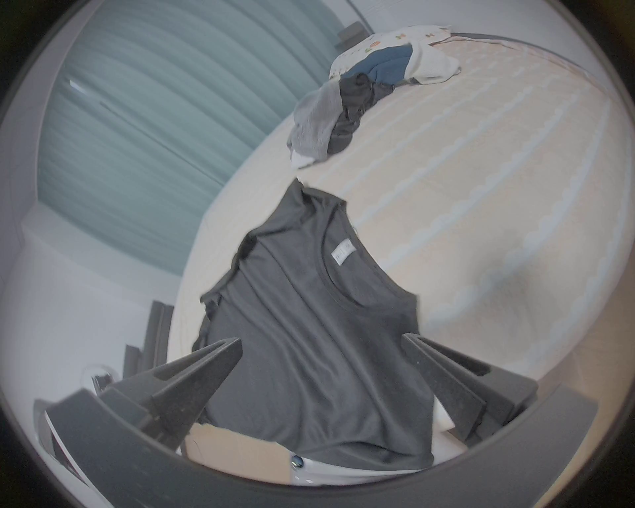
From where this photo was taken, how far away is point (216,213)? 93.0 cm
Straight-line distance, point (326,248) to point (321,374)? 16.1 cm
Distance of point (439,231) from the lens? 15.4 cm
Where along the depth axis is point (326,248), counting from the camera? 24.3 cm
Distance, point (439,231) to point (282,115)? 154.5 cm
